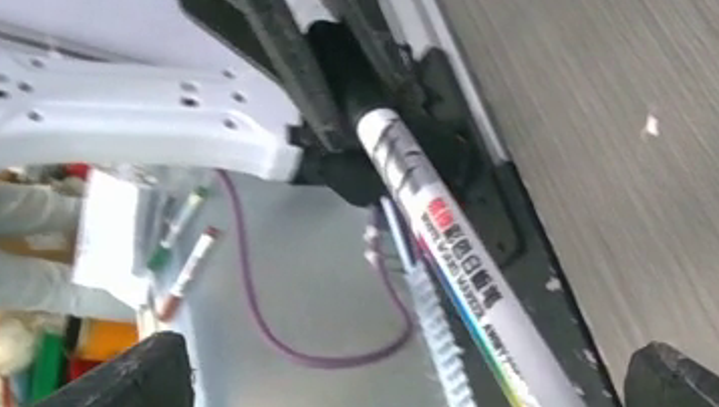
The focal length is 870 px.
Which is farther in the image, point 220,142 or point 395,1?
point 395,1

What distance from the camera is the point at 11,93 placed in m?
0.501

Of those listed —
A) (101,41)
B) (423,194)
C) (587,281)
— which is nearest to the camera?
(423,194)

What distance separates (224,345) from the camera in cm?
90.5

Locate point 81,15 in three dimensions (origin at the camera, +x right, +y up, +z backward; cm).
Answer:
(-25.8, 17.5, -84.5)

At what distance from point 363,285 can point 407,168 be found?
0.544 m

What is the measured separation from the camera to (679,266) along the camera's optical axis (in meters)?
0.480

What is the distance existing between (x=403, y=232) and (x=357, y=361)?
0.377 feet

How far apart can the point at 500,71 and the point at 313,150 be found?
6.74 inches

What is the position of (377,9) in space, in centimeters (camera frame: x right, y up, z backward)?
(0.5, 4.6, -21.0)

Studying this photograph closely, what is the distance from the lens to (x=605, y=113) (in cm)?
54.5

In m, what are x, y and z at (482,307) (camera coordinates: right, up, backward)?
(0.023, -0.019, -0.158)

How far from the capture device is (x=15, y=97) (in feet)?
1.643

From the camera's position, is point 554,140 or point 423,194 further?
point 554,140

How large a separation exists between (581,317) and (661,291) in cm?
6.3

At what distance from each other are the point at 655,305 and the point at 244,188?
1.748 feet

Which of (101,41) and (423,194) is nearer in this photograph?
(423,194)

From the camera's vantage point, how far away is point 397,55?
21.3 cm

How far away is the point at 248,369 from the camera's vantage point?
855mm

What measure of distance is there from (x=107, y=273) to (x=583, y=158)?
69.1 cm

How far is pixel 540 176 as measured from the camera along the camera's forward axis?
1.911ft

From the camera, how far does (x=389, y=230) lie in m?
0.706

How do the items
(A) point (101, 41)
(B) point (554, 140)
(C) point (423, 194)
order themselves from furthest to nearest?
(A) point (101, 41) → (B) point (554, 140) → (C) point (423, 194)
